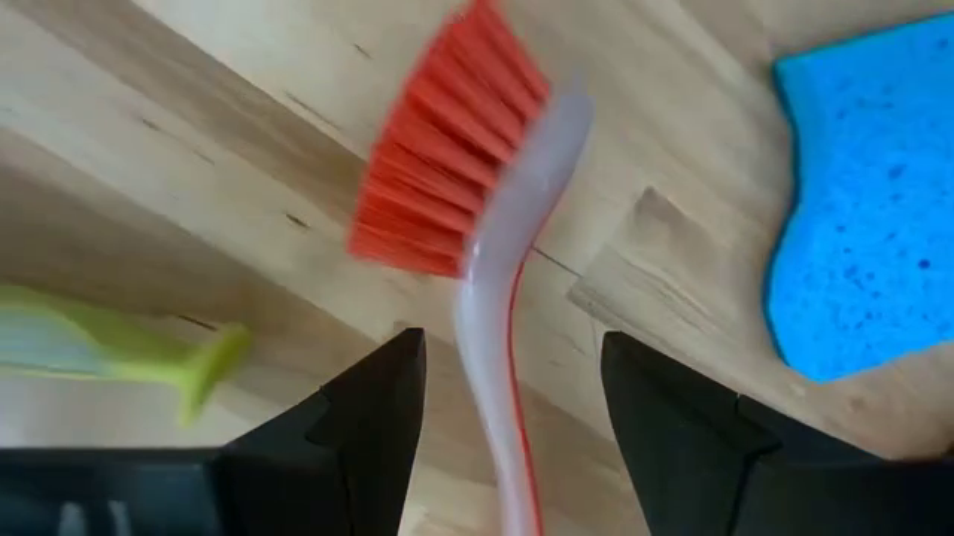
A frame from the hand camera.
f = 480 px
**Is the blue sponge @ (859, 280) left or right of the gripper, and by how much?**
110 mm to the right

**Check whether the red dish brush @ (479, 148) lies right of the TCP. Write 1 for yes and 0 for no.**
0

**Can you tell how far the red dish brush @ (479, 148) is from the camera?**
around 113 mm

